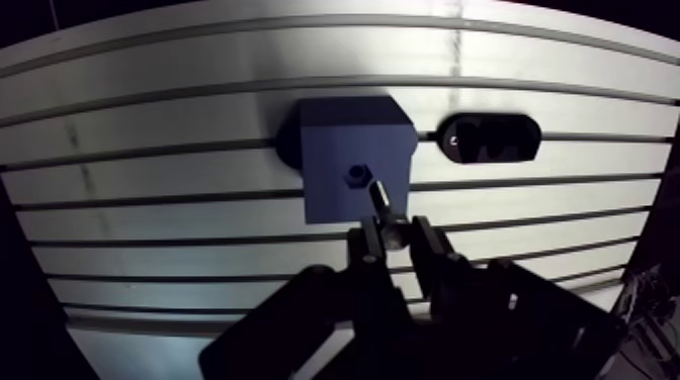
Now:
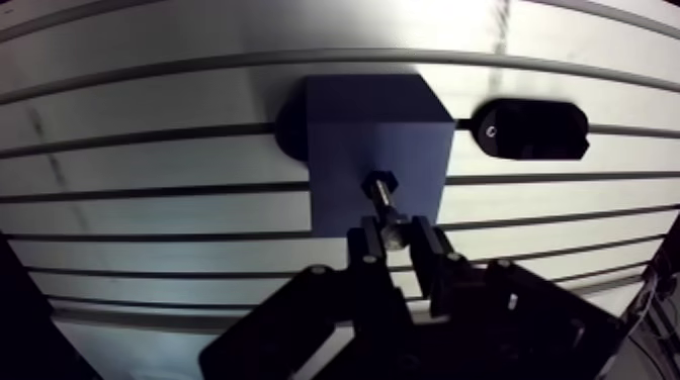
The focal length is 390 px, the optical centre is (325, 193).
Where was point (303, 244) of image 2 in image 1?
[302, 246]
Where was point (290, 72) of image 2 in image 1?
[287, 96]
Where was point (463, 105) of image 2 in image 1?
[428, 120]
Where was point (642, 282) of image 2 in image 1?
[621, 285]
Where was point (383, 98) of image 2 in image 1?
[358, 111]
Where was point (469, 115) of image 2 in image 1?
[434, 128]
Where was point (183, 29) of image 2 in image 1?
[203, 61]
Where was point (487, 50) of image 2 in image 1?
[445, 73]
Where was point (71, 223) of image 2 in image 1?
[94, 229]
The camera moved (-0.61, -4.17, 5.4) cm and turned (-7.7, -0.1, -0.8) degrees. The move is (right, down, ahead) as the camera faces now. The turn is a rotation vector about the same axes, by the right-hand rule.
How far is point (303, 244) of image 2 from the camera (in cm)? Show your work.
In image 1: (302, 246)
Lens distortion: small
Without the rotation = (302, 246) rotated by (7.7, 0.1, 0.8) degrees = (303, 193)
Disparity in y = 193 - 244 = -51 px
Pixels from centre = 193 - 193 = 0 px
Depth = (focal length * move down - pixels from centre * move ahead) / disparity = (390 * (-4.17) - 0 * 5.4) / (-51) = (-1626.3 - 0) / (-51) = -1626.3 / (-51) = 31.9 cm
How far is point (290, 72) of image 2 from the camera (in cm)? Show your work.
In image 1: (287, 96)
Lens distortion: small
Without the rotation = (287, 96) rotated by (7.7, 0.1, 0.8) degrees = (288, 38)
Disparity in y = 38 - 72 = -34 px
Pixels from centre = 38 - 193 = -155 px
Depth = (focal length * move down - pixels from centre * move ahead) / disparity = (390 * (-4.17) - (-155) * 5.4) / (-34) = (-1626.3 - (-837)) / (-34) = -789.3 / (-34) = 23.2 cm
